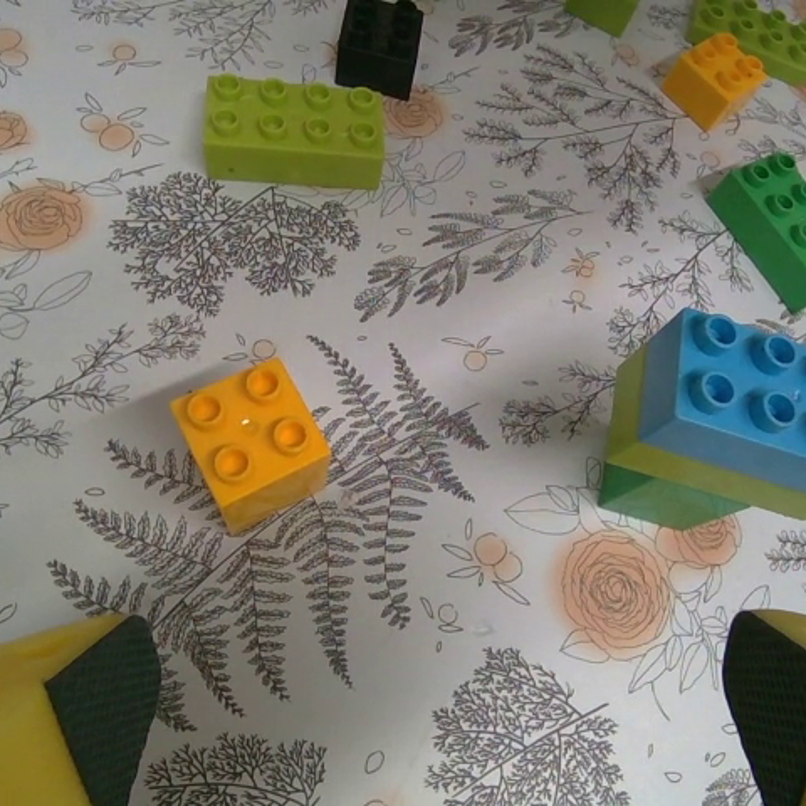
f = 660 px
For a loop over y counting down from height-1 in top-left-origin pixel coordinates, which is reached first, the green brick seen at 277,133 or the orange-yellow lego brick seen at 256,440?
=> The orange-yellow lego brick
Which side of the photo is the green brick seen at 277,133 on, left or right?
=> Left
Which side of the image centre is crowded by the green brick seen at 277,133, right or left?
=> Left
